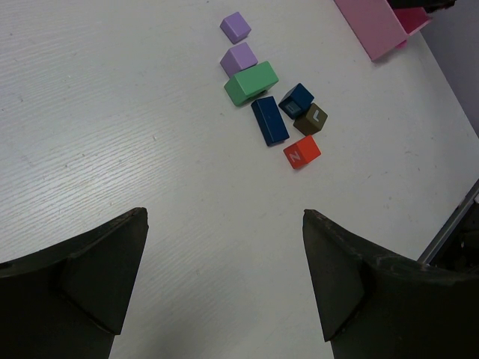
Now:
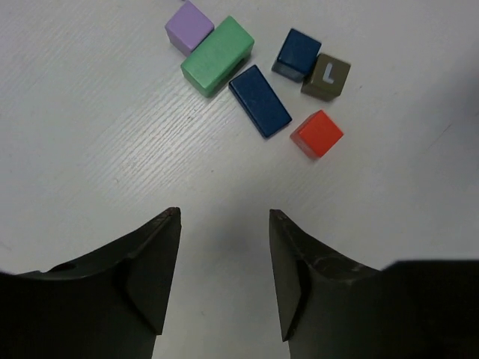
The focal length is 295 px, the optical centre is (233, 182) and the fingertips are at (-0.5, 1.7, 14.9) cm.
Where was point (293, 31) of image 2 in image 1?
[300, 84]
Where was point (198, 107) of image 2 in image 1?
[229, 109]
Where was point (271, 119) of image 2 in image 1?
[277, 132]
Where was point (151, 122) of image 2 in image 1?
[195, 106]
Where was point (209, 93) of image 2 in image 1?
[242, 102]
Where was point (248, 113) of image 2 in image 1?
[262, 124]
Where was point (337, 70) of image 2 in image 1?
[320, 115]
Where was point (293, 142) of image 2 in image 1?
[285, 155]
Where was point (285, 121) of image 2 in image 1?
[285, 137]
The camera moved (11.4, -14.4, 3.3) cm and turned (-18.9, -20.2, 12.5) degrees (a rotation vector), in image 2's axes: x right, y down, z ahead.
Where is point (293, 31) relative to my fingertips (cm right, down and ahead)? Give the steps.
Match in image 1: (300, 84)
Lens distortion: small
Without the rotation = (300, 84) rotated by (18.9, 20.2, -12.5) degrees = (408, -106)
Shift in y = -106 - 31 = -137 px
Pixels from centre = -106 - 182 = -288 px
Depth = (focal length * move down - pixels from centre * move ahead) / shift = (295 * (-14.4) - (-288) * 3.3) / (-137) = (-4248 - (-950.4)) / (-137) = -3297.6 / (-137) = 24.1 cm
Right of the camera ≈ 4.9 cm
Down from the camera ≈ -12.5 cm
From the fingertips = (right, down, depth) - fingertips = (4.9, -12.5, 24.1) - (-0.5, 1.7, 14.9) = (5.4, -14.2, 9.2) cm
Would the fingertips close on that exact spot? no
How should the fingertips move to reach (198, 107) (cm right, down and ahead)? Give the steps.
Match in image 1: (229, 109)
Lens distortion: small
Without the rotation = (229, 109) rotated by (18.9, 20.2, -12.5) degrees = (313, -26)
Shift in y = -26 - 107 = -133 px
Pixels from centre = -26 - 182 = -208 px
Depth = (focal length * move down - pixels from centre * move ahead) / shift = (295 * (-14.4) - (-208) * 3.3) / (-133) = (-4248 - (-686.4)) / (-133) = -3561.6 / (-133) = 26.8 cm
Right of the camera = (x - centre x) * depth / focal length = (198 - 233) * 26.8 / 295 = -3.2 cm
Down from the camera = (y - centre y) * depth / focal length = (107 - 182) * 26.8 / 295 = -6.8 cm
From the fingertips = (right, down, depth) - fingertips = (-3.2, -6.8, 26.8) - (-0.5, 1.7, 14.9) = (-2.7, -8.5, 11.9) cm
Would the fingertips close on that exact spot? no
